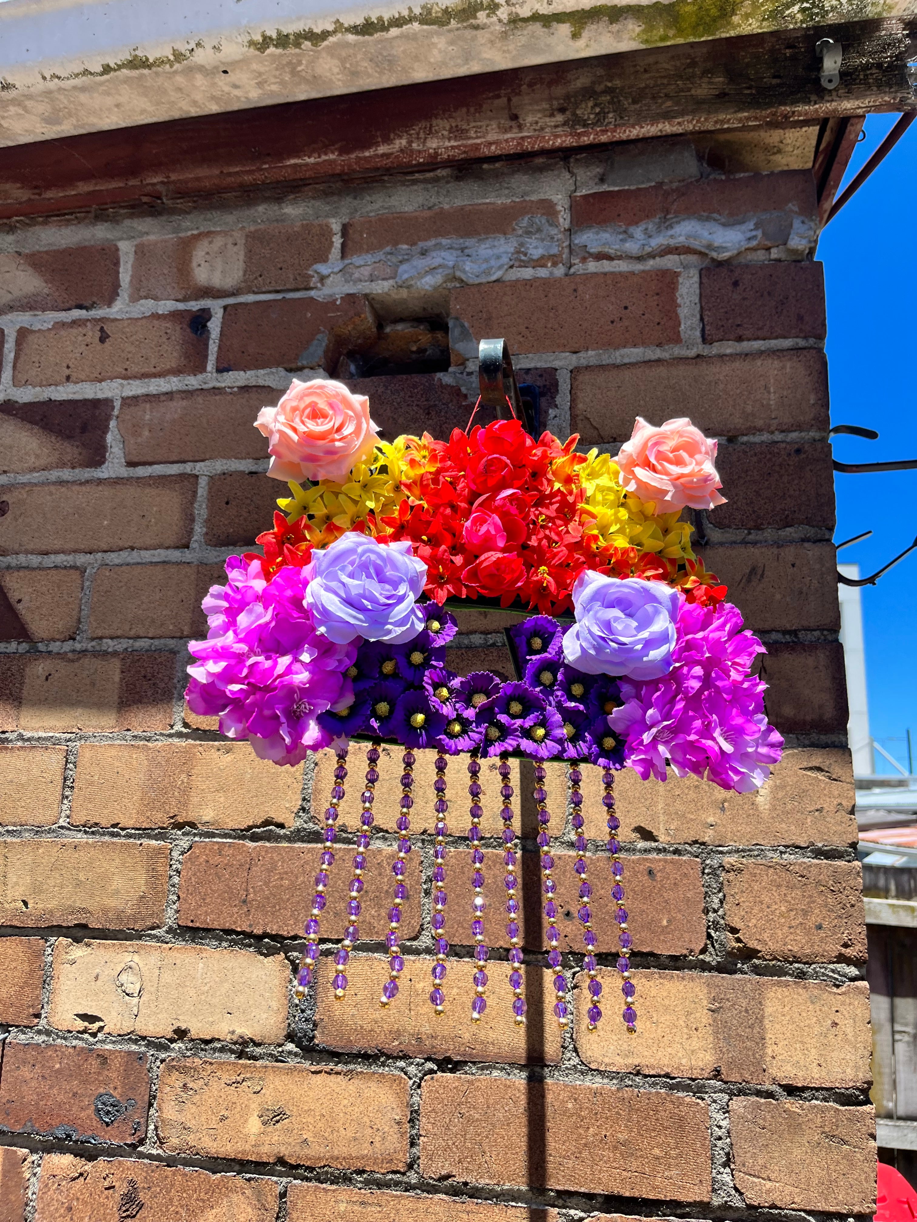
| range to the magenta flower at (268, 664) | 0.737 m |
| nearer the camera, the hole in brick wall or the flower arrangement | The flower arrangement |
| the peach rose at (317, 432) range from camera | 0.808 m |
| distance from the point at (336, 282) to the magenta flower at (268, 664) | 0.642 m |
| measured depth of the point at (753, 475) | 1.093 m |
